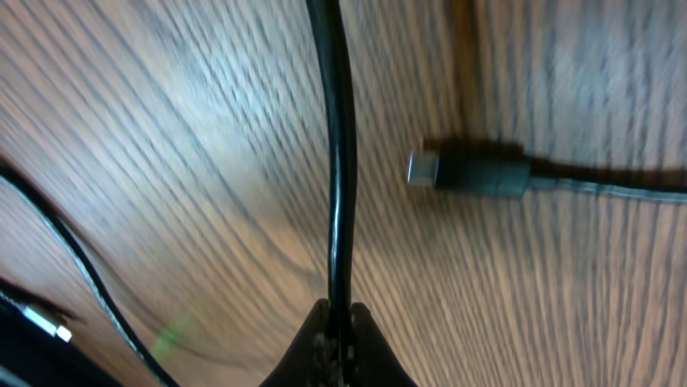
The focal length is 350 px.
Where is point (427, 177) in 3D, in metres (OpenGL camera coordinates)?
(0.022, 0.004, -0.093)

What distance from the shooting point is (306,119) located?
0.319 feet

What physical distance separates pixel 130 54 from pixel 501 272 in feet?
0.428

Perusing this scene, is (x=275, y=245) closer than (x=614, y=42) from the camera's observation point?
No

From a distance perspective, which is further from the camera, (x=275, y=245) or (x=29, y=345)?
(x=29, y=345)

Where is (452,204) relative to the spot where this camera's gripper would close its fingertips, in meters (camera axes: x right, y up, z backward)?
(0.033, 0.031, -0.007)

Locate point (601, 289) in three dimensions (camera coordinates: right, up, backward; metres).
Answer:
(0.080, -0.030, -0.107)

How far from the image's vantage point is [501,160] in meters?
0.088

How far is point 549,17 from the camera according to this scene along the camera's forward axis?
0.234 ft

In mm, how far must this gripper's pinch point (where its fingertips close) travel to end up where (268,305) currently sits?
67

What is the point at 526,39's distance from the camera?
7.5cm

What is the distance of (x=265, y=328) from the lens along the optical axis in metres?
0.163

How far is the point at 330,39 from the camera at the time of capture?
0.244 ft

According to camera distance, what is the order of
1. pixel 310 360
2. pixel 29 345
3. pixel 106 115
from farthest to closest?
pixel 29 345 > pixel 106 115 > pixel 310 360

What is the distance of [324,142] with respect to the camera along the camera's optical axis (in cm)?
10.0

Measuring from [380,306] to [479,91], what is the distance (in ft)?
0.290

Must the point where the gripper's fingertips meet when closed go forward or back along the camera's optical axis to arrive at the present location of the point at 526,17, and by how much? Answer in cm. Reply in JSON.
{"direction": "back", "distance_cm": 2.3}

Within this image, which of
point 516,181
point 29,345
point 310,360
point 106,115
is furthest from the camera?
point 29,345

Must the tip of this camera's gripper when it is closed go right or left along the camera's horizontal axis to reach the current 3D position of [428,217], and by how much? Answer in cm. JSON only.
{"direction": "right", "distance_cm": 2.7}

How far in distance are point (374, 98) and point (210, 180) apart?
6.4 centimetres

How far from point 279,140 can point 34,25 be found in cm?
7.8

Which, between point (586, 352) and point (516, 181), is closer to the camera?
point (516, 181)

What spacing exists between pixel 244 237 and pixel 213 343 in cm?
8.9

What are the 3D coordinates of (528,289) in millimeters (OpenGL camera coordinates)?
(61, -31, -114)

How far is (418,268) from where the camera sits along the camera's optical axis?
0.120 meters

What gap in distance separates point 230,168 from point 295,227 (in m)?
0.030

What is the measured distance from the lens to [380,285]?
0.129m
